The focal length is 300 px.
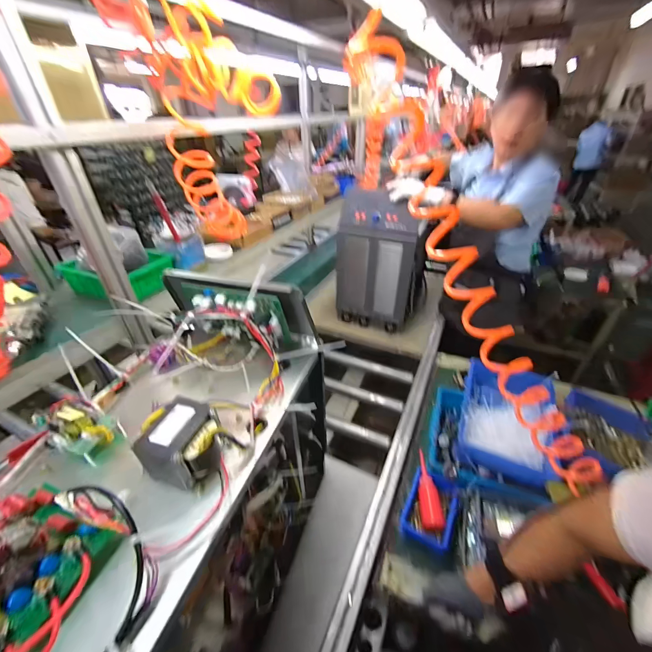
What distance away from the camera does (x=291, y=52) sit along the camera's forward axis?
1.485m

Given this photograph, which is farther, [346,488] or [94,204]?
[346,488]

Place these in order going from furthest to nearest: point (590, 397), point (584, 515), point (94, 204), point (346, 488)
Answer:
point (590, 397) → point (346, 488) → point (94, 204) → point (584, 515)

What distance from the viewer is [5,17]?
1.407 feet

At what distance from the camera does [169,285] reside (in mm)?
577

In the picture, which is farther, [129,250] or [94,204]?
[129,250]

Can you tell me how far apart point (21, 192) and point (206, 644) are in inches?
40.82

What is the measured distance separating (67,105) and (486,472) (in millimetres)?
1444

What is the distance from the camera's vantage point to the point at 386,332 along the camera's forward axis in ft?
4.365

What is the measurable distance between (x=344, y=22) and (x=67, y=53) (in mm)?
1015

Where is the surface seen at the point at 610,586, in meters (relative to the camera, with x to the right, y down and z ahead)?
(0.533, 0.488, 0.569)

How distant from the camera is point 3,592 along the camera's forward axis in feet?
0.822

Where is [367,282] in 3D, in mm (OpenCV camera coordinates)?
(168, -175, 1222)

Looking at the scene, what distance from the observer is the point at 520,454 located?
726 millimetres

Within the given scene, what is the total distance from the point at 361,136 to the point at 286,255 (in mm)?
835

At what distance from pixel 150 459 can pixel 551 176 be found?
4.240 ft

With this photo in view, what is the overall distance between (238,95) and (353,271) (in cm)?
71.5

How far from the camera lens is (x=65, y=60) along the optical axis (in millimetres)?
784

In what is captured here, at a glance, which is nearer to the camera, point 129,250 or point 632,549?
point 632,549

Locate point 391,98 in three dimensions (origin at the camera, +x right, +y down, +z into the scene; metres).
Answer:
(0.339, -1.178, 1.572)

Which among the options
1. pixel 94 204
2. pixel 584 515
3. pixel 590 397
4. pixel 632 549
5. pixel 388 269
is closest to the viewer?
pixel 632 549

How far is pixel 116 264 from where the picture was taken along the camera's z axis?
2.152 ft

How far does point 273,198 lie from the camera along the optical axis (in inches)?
55.05
